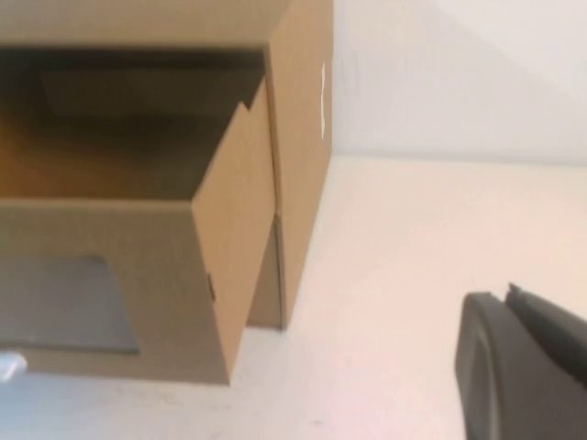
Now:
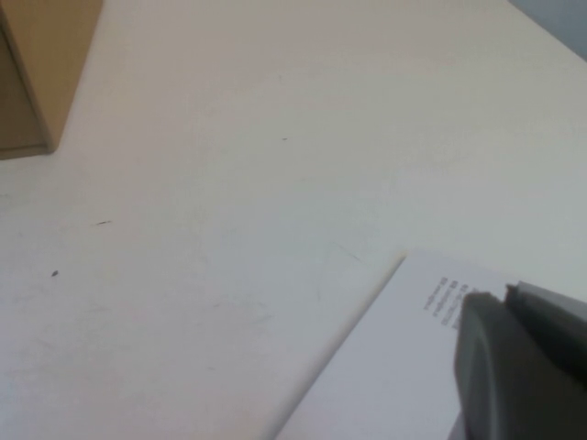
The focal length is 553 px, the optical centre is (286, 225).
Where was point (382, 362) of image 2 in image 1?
out of view
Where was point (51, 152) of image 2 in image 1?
[283, 331]
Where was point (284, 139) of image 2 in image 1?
hidden
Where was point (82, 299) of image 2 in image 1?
out of view
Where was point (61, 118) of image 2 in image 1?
[294, 298]
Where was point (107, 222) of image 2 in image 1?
[322, 424]
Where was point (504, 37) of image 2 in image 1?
out of view
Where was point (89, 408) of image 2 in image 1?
out of view
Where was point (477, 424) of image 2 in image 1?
on the gripper
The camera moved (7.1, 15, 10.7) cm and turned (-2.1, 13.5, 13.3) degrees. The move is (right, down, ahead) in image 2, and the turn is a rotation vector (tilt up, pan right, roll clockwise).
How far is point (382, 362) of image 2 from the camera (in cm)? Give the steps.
Match in image 1: out of view, so can't triangulate
Estimated depth ≈ 25.9 cm
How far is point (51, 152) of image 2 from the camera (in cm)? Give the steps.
Match in image 1: (283, 331)
Lens distortion: small
With the camera's turn undone = (283, 331) rotated by (2.1, -13.5, -13.3) degrees = (175, 326)
Shift in y = 326 - 152 = 174 px
Pixels from centre = 326 - 225 = 101 px
Depth = (focal length * move down - pixels from centre * move ahead) / shift = (553 * 15 - 101 * 10.7) / 174 = (8295 - 1080.7) / 174 = 7214.3 / 174 = 41.5 cm
